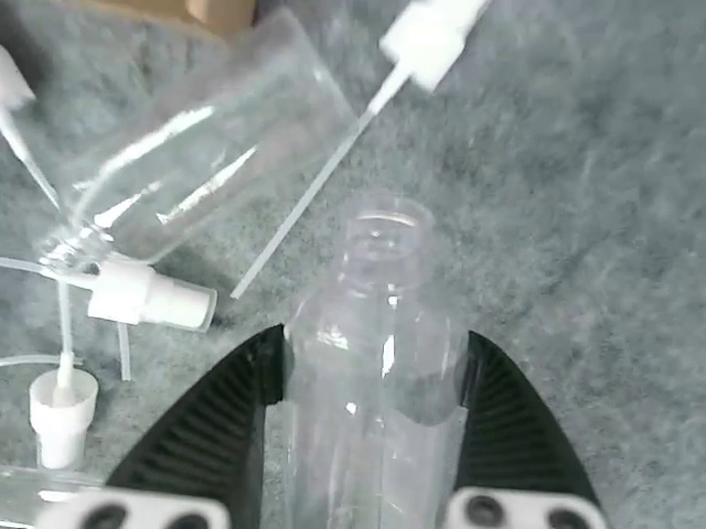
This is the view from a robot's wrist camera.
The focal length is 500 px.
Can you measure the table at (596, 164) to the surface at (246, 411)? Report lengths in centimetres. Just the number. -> 15.6
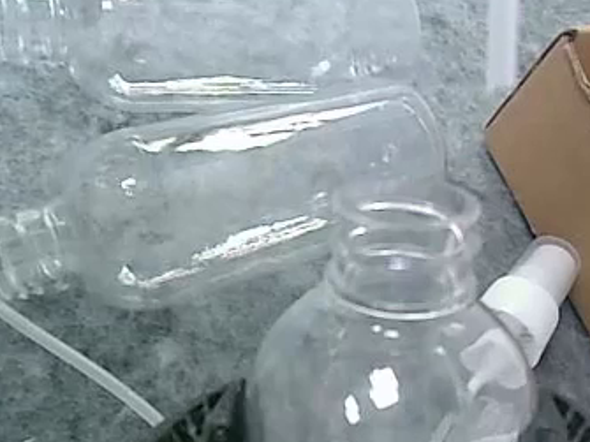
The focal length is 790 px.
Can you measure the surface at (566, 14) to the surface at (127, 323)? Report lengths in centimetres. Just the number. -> 24.4
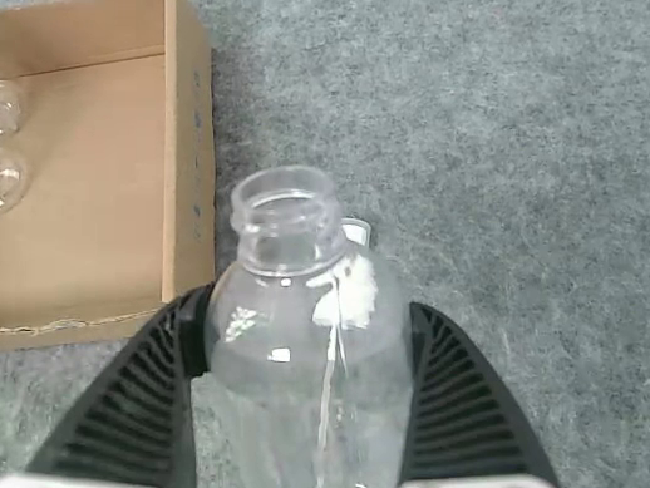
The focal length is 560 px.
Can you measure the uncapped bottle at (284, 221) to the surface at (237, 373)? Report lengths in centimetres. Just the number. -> 3.4
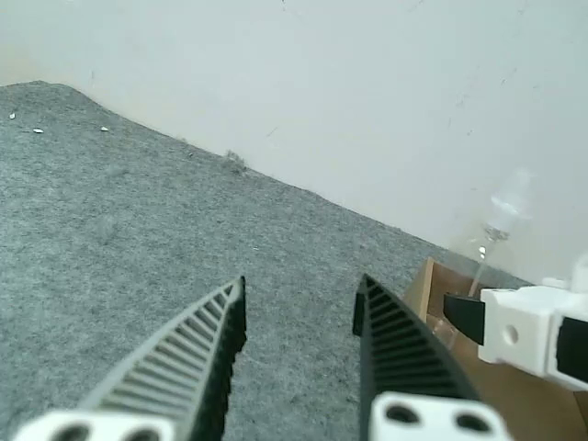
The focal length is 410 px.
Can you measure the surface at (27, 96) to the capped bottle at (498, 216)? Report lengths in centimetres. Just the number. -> 56.5
